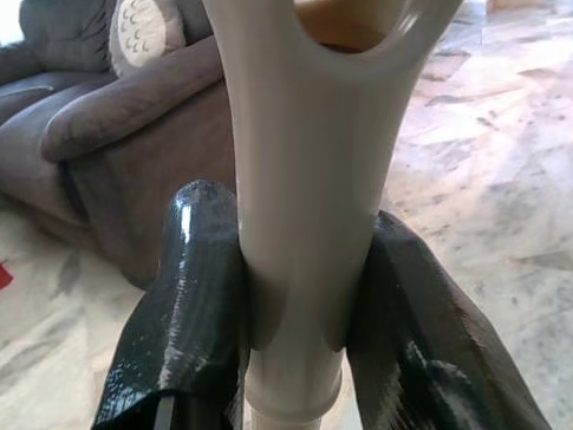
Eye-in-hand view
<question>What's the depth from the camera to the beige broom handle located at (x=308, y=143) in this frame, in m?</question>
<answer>Roughly 0.059 meters from the viewpoint.</answer>
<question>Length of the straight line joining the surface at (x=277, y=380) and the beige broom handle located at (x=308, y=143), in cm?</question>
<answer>Roughly 5.4 centimeters.</answer>
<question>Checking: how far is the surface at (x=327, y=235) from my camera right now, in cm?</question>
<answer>It's about 6.8 centimeters away.</answer>
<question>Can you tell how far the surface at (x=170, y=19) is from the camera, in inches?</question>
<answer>Estimated at 49.6 inches.</answer>
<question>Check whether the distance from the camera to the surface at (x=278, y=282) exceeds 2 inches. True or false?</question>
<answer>true</answer>
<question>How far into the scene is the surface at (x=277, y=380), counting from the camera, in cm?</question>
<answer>Maybe 9.4 centimeters.</answer>
